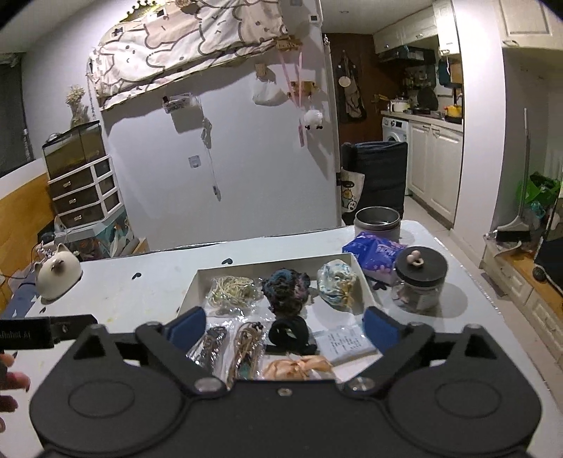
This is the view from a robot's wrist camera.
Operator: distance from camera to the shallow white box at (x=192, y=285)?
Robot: 0.485 m, roughly.
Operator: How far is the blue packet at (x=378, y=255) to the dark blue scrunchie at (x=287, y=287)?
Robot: 0.189 m or so.
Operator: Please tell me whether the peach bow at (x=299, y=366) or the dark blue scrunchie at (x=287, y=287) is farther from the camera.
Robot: The dark blue scrunchie, by depth.
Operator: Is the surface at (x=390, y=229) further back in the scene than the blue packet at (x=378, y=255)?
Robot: Yes
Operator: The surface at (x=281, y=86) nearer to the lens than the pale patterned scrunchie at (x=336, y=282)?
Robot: No
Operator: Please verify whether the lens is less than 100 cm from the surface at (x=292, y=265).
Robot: Yes
